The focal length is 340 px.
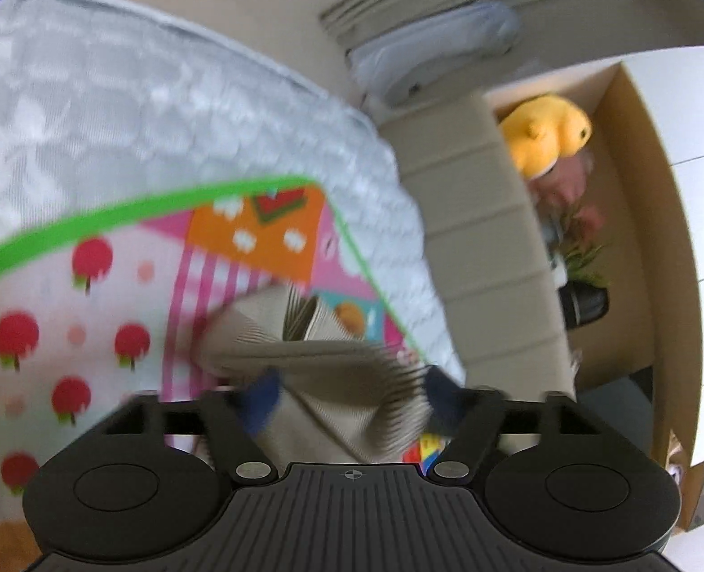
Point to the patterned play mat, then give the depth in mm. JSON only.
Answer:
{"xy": [104, 309], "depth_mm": 168}

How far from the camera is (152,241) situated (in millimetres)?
197

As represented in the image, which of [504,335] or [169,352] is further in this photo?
[504,335]

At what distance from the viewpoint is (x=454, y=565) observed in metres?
0.037

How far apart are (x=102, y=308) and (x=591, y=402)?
161.3 centimetres

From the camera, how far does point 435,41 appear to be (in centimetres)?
119.9

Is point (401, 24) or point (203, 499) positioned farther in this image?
point (401, 24)

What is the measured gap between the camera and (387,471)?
0.061 meters

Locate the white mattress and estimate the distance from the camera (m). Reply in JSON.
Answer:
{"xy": [171, 107], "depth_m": 0.291}

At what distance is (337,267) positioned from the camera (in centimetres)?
43.7

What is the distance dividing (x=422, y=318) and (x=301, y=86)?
1.864 feet

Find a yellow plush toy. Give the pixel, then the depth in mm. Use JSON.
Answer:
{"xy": [549, 130], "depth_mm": 838}

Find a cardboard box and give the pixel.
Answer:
(639, 219)

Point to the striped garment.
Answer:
(324, 368)

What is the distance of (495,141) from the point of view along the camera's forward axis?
81.7 centimetres

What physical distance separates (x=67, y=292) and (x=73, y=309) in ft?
0.038

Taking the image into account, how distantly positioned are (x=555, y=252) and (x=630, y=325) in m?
0.548

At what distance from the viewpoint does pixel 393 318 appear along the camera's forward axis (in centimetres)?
58.7

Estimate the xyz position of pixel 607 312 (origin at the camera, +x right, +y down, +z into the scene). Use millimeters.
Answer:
(1035, 101, 1085)

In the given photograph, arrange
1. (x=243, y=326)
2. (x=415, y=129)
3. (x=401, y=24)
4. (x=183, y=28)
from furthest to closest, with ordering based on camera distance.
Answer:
(x=401, y=24) > (x=415, y=129) > (x=183, y=28) > (x=243, y=326)

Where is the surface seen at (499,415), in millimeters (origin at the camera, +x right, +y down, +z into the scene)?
(40, 35, 81)

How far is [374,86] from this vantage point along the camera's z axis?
137.4 centimetres
